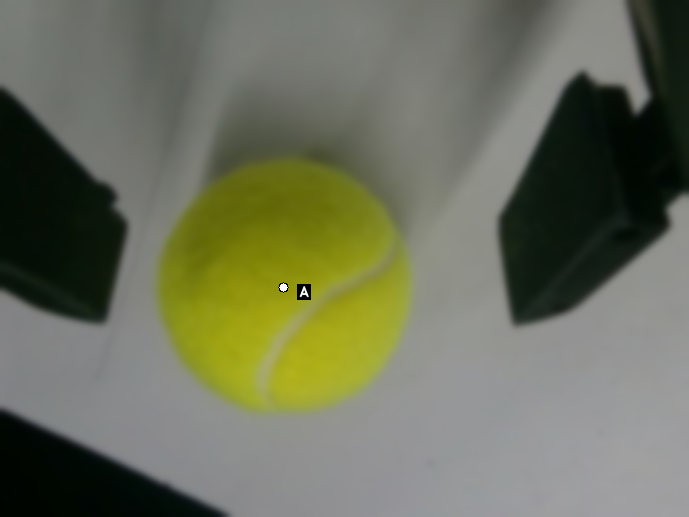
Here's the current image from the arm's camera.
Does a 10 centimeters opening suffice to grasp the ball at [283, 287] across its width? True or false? True.
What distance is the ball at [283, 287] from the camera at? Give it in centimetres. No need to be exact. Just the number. 10
